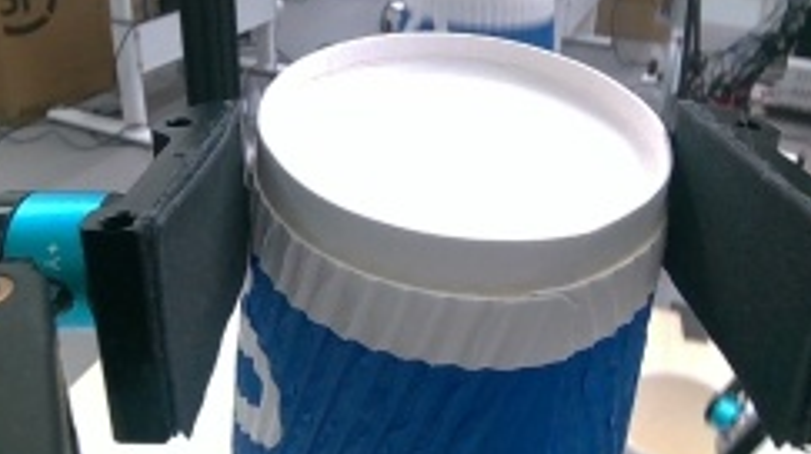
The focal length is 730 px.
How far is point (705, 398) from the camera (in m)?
0.425
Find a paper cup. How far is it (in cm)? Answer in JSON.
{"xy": [462, 171], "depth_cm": 9.1}
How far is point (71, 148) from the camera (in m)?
2.264
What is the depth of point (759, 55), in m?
2.838
